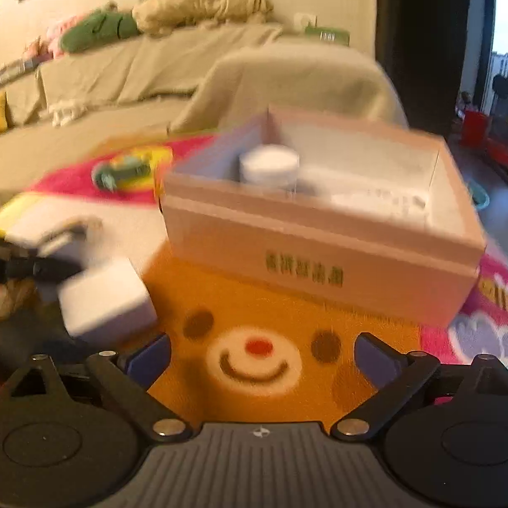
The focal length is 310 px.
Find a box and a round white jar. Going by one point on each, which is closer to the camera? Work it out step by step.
Box: pixel (320, 264), depth ≈ 17.7 cm
Round white jar: pixel (269, 168), depth ≈ 25.3 cm
Compare the depths: 17.7 < 25.3
Closer: box
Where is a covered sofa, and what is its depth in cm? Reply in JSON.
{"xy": [131, 76], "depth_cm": 94.1}
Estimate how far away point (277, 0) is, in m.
0.88
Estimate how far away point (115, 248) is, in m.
0.24
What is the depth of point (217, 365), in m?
0.16
